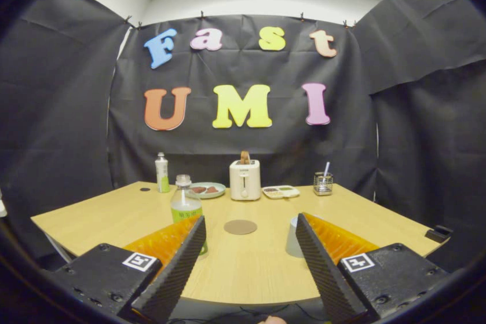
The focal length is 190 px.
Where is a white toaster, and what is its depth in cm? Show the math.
Position in the image: (245, 191)
Endpoints: (230, 181), (260, 179)
Span in pixels = √((260 − 230)² + (181 − 179)²) = 30 px
True span ≈ 12.6 cm
Depth = focal length × true span ÷ span in pixels = 190 × 12.6 ÷ 30 = 79.8 cm
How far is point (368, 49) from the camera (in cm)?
99.8
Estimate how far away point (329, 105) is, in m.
1.110
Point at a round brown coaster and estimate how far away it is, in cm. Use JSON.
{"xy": [238, 226], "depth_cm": 50.8}
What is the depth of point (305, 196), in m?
0.775
